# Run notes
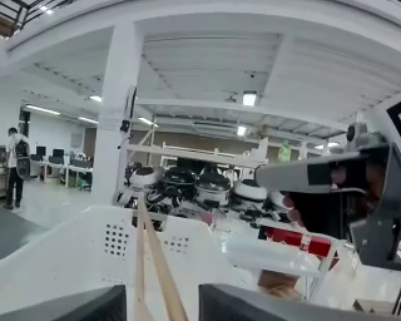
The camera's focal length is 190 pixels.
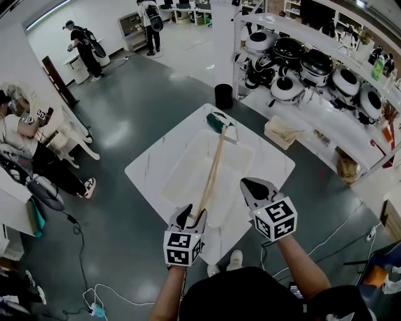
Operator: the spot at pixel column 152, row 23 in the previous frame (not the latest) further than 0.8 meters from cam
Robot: Yes.
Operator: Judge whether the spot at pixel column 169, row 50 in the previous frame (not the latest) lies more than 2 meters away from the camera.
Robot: Yes.
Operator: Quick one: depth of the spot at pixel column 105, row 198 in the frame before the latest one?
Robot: 1.59 meters.
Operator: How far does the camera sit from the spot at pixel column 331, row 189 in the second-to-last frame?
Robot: 0.17 meters.
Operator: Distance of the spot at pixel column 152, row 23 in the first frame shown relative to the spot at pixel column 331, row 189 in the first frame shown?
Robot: 2.07 meters.
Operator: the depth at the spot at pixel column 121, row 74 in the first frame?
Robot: 1.60 meters.
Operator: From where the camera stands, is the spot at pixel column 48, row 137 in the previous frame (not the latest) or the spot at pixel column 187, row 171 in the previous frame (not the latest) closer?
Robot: The spot at pixel column 187, row 171 in the previous frame (not the latest).
